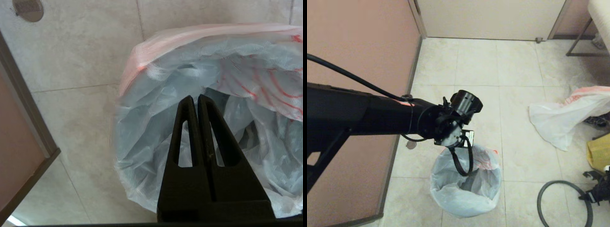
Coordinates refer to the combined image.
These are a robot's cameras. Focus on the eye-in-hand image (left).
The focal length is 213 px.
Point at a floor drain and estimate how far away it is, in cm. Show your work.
Location: (28, 6)
Edges: (13, 6), (43, 6)
Apparent span = 43 − 13 = 30 px
Real span ≈ 6.3 cm
Distance from the camera = focal length × real span / apparent span = 213 × 6.3 / 30 = 44.7 cm
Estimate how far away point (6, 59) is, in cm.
46.8
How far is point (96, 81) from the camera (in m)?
0.506
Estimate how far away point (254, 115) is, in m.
0.310
